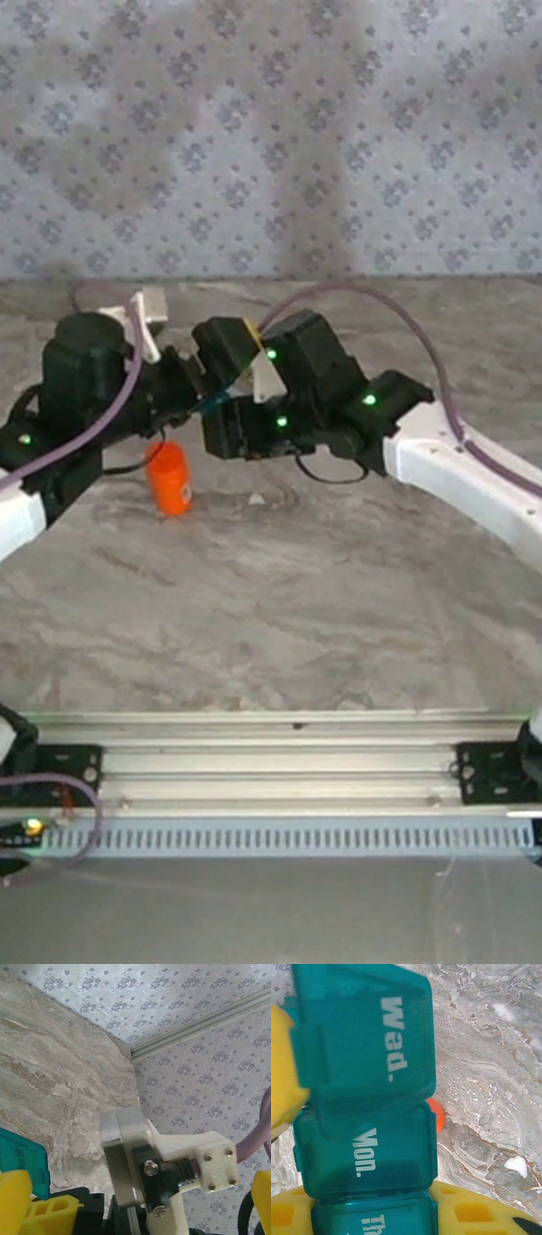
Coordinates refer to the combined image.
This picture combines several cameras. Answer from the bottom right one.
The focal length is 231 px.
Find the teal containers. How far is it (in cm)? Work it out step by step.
Position in the image: (366, 1153)
Edges: (294, 1155), (435, 1147)
Apparent size = √((435 - 294)² + (1155 - 1147)²) = 141 px
Physical size ≈ 4.1 cm
Distance = focal length × physical size / apparent size = 231 × 4.1 / 141 = 6.7 cm
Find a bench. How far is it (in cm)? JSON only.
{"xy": [502, 1082], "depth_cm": 26.2}
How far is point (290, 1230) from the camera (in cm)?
6.0
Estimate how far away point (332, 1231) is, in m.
0.07
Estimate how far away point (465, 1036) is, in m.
0.29
